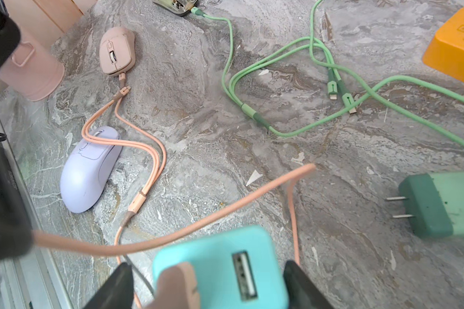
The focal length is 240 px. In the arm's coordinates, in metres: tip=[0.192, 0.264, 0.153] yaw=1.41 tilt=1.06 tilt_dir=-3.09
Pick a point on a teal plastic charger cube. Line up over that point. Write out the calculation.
Teal plastic charger cube: pixel (266, 285)
Going straight down, the gripper lands at: (210, 275)
Offset right in the image ≈ 0.023 m
Offset up in the image ≈ -0.003 m
Image right, in the arm's axes = (cos(yaw), sin(yaw)) = (cos(1.41), sin(1.41)) = (0.160, 0.987)
Image up, in the arm's axes = (-sin(yaw), cos(yaw)) = (-0.987, 0.160)
Move = offset right × image right + offset up × image up = 0.023 × (0.160, 0.987) + (-0.003) × (-0.987, 0.160) = (0.007, 0.022) m
Target = tip + move = (0.192, 0.264) + (0.007, 0.022) = (0.199, 0.286) m
Distance to move = √(0.007² + 0.022²) = 0.023 m
Lined up before moving (within 0.02 m)? 0.023 ≥ 0.02, so no
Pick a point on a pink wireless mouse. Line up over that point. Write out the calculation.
Pink wireless mouse: pixel (117, 52)
Going straight down, the gripper lands at: (210, 275)
Offset right in the image ≈ -0.202 m
Offset up in the image ≈ 0.316 m
Image right, in the arm's axes = (cos(yaw), sin(yaw)) = (cos(1.41), sin(1.41)) = (0.160, 0.987)
Image up, in the arm's axes = (-sin(yaw), cos(yaw)) = (-0.987, 0.160)
Move = offset right × image right + offset up × image up = -0.202 × (0.160, 0.987) + 0.316 × (-0.987, 0.160) = (-0.344, -0.149) m
Target = tip + move = (0.192, 0.264) + (-0.344, -0.149) = (-0.152, 0.115) m
Distance to move = √((-0.344)² + (-0.149)²) = 0.375 m
Lined up before moving (within 0.02 m)? 0.375 ≥ 0.02, so no
